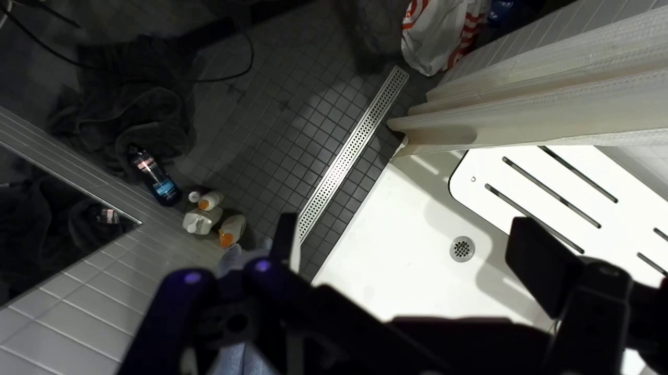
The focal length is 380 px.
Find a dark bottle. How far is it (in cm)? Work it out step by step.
Pixel: (156, 177)
Edges: (129, 148), (175, 203)
Apparent span = √((175 − 129)² + (203 − 148)²) = 72 px
Actual span ≈ 24.6 cm
Depth = focal length × actual span / apparent span = 380 × 24.6 / 72 = 129.8 cm
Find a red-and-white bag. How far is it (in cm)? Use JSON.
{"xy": [433, 36], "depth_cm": 141.3}
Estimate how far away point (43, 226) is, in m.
1.25
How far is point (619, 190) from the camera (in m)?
1.12
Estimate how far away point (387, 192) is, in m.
1.57
